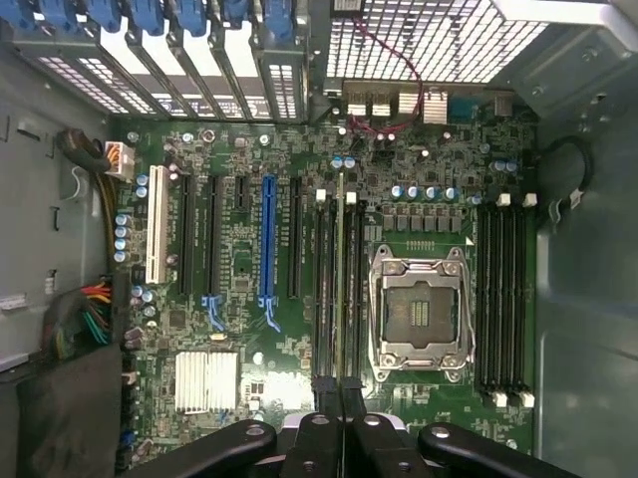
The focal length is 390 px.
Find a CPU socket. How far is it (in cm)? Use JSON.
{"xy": [422, 331], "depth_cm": 29.7}
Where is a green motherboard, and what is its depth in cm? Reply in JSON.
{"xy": [255, 308], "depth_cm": 29.7}
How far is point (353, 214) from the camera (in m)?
0.298
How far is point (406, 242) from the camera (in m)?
0.301
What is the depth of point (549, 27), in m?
0.193
